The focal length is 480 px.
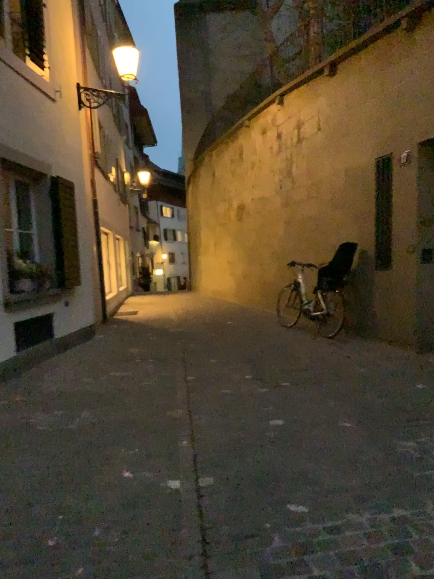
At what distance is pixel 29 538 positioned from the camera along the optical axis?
2230mm

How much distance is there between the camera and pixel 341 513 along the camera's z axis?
235 cm

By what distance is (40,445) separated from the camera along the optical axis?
3301 mm

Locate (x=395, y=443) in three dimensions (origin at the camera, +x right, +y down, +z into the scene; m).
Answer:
(1.15, 1.02, 3.08)

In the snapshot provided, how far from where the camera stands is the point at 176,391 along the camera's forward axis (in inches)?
179

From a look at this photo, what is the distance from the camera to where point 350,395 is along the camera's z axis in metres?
4.11

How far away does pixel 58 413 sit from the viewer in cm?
389

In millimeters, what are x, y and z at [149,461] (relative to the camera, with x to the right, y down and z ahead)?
(-427, 1139, 3076)

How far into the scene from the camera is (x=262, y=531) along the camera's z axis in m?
2.26

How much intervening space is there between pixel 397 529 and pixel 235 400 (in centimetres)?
217

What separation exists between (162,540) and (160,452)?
39.5 inches

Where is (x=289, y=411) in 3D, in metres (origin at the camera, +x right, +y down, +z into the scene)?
(0.59, 1.02, 3.84)

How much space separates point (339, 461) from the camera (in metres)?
2.89

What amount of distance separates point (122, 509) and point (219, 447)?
905 millimetres

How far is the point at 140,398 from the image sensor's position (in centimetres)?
432
